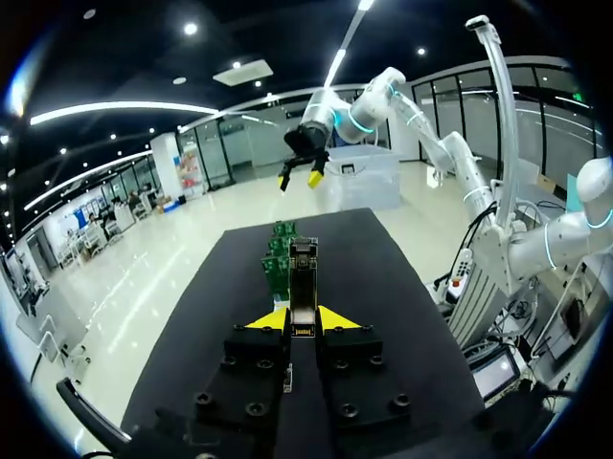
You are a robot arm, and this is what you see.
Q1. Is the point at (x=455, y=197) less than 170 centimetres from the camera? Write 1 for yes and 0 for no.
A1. 0

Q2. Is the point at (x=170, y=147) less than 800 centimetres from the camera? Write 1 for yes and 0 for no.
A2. 1

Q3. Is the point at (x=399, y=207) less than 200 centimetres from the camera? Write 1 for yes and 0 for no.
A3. 0

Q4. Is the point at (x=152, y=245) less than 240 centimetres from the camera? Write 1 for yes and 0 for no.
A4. 0

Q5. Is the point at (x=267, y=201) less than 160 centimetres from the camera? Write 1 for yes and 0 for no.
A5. 0

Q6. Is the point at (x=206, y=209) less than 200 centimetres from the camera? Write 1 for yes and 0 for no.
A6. 0

